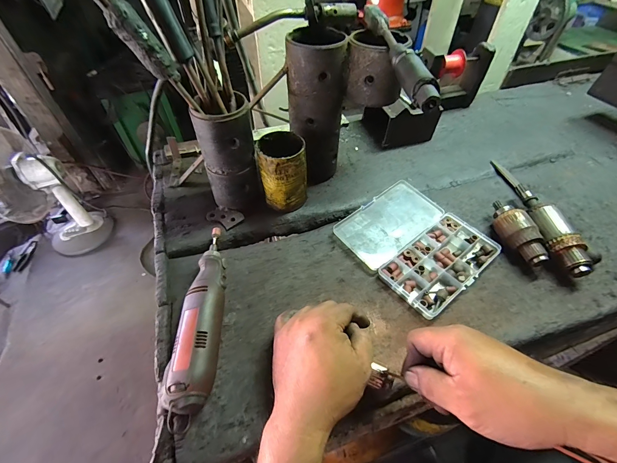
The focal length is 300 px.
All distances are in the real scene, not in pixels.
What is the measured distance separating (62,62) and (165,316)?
2.100 m

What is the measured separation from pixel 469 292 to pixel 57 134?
2021mm

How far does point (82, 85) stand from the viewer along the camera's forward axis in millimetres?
1828

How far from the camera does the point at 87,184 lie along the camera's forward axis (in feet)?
5.883

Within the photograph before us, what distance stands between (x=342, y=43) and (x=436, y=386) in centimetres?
43.0

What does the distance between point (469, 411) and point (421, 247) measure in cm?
26.0

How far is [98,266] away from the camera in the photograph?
148.5 centimetres

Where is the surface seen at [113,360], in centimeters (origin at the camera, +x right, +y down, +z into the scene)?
(-78.0, 51.8, 119.1)

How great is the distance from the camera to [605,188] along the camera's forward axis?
56.2cm

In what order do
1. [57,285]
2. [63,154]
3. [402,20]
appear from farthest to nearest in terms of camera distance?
[63,154], [57,285], [402,20]

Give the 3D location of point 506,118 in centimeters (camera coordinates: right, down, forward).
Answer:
(49.4, -28.1, 74.2)

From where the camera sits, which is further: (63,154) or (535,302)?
(63,154)

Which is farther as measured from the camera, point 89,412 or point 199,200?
point 89,412

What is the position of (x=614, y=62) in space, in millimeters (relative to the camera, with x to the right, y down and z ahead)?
(652, -359, 633)

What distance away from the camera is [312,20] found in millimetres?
436

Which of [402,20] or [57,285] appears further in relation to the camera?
[57,285]

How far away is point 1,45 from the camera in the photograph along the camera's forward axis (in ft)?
3.993

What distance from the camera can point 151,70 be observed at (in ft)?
1.144

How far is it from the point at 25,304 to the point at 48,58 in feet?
4.390

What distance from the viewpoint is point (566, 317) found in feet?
1.297

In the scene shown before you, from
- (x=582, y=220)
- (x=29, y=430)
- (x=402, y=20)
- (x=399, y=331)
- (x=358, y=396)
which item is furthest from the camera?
(x=29, y=430)

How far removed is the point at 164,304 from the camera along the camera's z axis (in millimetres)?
401

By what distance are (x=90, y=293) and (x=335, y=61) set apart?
153.5 cm
